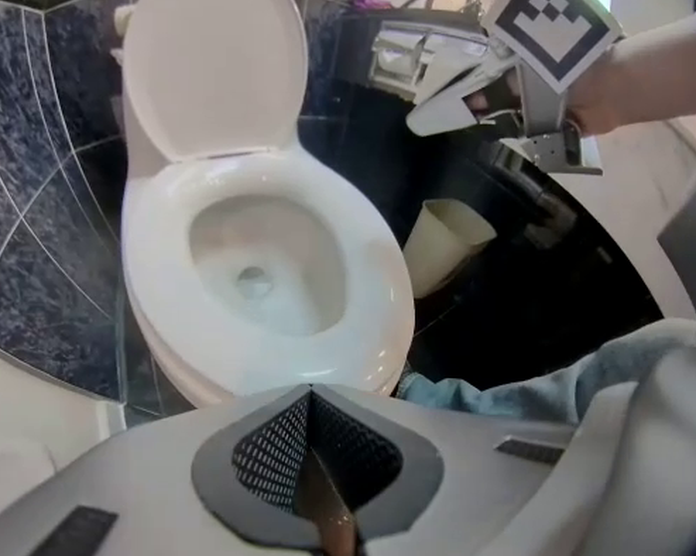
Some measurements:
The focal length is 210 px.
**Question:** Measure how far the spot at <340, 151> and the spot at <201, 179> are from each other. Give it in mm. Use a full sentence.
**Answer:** The 3D distance between the spot at <340, 151> and the spot at <201, 179> comes to 683 mm.

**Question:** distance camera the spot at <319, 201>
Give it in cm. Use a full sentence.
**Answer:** The estimated depth of the spot at <319, 201> from the camera is 36.3 cm.

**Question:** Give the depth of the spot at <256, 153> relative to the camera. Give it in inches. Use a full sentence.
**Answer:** From the viewpoint of this photo, the spot at <256, 153> is 14.3 in away.

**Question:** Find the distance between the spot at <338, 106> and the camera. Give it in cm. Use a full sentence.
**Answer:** Seen from the camera, the spot at <338, 106> lies at a depth of 66.2 cm.

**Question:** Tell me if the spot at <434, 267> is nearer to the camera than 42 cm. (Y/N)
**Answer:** N

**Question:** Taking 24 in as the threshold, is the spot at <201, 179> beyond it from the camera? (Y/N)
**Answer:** N

